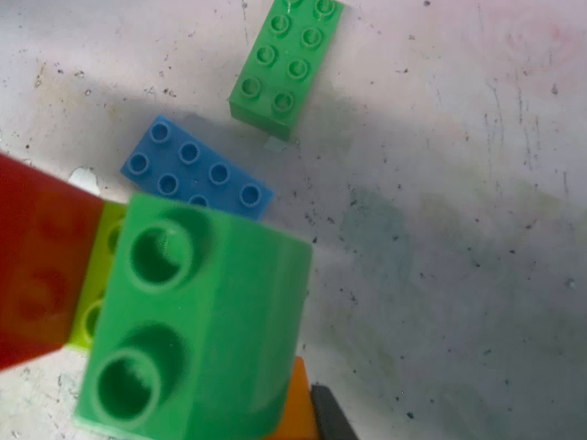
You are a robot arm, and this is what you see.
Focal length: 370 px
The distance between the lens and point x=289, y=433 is 78 millimeters.
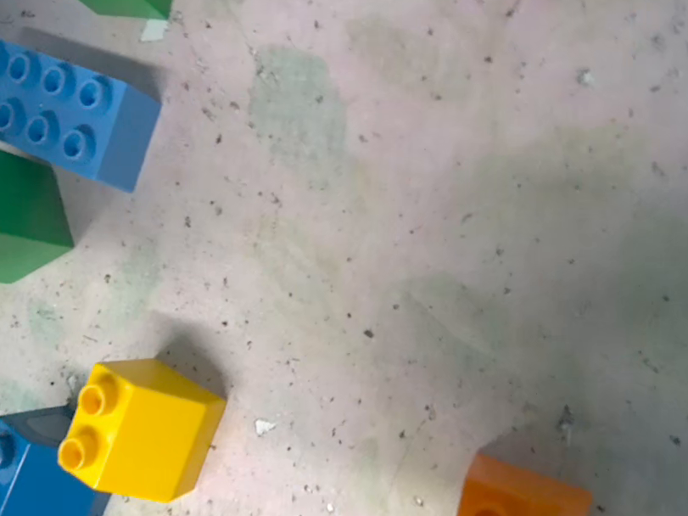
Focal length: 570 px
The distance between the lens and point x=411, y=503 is 165 millimeters.
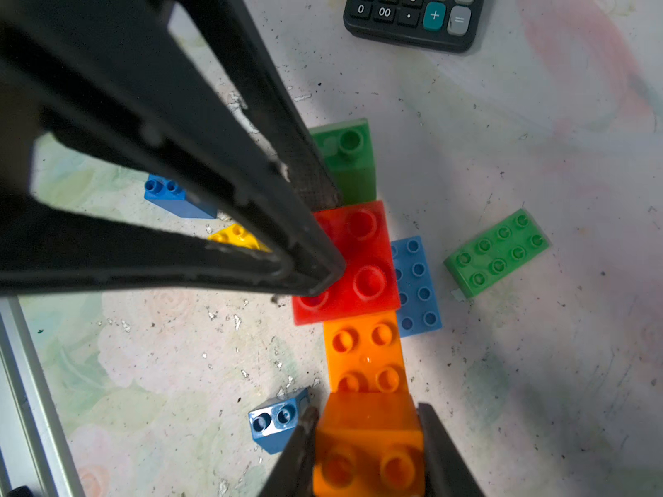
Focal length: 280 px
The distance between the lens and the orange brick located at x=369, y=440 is 74 millimeters.
